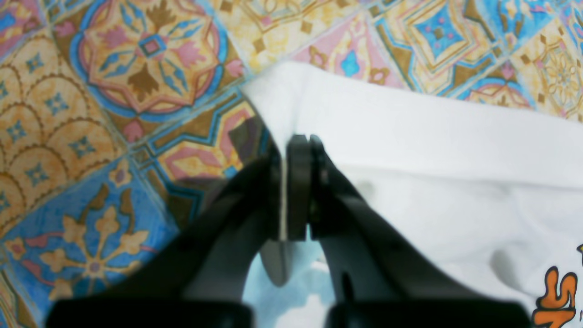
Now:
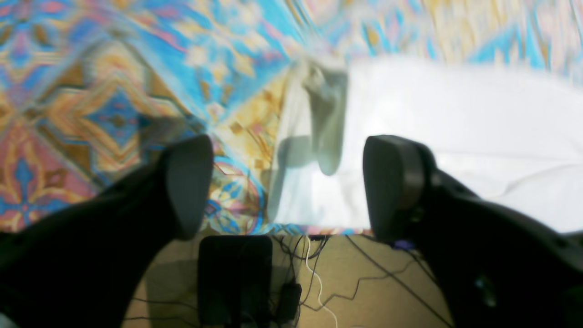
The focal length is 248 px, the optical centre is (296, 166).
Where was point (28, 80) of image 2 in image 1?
out of view
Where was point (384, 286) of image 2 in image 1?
out of view
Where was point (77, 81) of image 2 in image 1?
out of view
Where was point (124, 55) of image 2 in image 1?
out of view
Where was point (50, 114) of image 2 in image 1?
out of view
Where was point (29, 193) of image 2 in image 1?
out of view
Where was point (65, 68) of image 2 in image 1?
out of view
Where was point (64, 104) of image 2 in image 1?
out of view
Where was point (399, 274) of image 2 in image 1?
out of view
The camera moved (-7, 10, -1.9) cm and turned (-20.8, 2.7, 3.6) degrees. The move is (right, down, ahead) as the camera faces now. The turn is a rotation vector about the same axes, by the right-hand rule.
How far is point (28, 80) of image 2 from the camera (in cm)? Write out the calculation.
In image 1: out of view, so can't triangulate
Estimated depth ~ 15.1 cm
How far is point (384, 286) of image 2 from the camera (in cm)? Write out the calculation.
In image 1: out of view, so can't triangulate
Estimated depth ~ 122.3 cm
